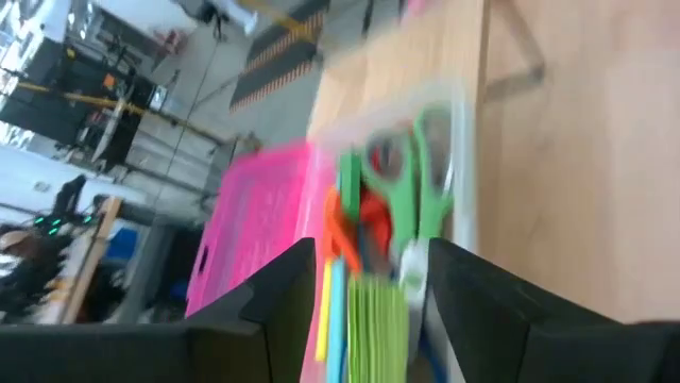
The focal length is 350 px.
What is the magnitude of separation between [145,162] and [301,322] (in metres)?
3.272

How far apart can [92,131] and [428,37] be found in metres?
2.731

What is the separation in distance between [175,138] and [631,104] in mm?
3351

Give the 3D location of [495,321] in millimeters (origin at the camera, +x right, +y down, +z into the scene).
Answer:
(31, 25, 68)

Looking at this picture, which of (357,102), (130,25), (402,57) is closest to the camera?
(402,57)

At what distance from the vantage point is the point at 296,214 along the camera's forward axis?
0.317 m

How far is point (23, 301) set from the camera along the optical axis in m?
2.016

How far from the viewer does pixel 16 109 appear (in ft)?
6.997

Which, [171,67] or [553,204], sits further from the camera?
[171,67]

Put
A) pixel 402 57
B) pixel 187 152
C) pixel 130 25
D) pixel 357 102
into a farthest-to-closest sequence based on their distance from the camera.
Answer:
pixel 130 25
pixel 187 152
pixel 357 102
pixel 402 57

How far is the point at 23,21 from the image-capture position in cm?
309.5

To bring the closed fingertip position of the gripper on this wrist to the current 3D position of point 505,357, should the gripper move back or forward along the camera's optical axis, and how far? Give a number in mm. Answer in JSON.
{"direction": "back", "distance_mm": 44}

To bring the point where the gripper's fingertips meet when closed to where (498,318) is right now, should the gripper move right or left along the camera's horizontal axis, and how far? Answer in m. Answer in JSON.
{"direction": "right", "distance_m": 0.021}

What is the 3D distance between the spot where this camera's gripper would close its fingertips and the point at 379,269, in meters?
0.104

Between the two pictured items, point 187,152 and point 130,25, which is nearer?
point 187,152

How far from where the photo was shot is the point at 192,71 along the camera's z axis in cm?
472.6

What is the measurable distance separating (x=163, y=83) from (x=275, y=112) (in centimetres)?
268.6

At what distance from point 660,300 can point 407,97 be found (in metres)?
0.225

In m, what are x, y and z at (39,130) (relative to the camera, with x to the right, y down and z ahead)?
(-1.973, -0.417, 2.214)

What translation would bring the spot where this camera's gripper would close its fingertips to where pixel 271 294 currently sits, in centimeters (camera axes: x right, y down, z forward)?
(-2.5, 0.1, -4.0)

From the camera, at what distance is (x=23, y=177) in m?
2.782

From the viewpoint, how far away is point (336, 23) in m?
2.548

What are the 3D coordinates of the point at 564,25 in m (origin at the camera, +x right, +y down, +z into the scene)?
(0.236, -0.180, 0.362)

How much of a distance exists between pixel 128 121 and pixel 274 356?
2.618 m

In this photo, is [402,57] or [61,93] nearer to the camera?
[402,57]

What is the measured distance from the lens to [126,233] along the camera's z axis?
270.2 centimetres

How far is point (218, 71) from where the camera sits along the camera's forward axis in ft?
14.068
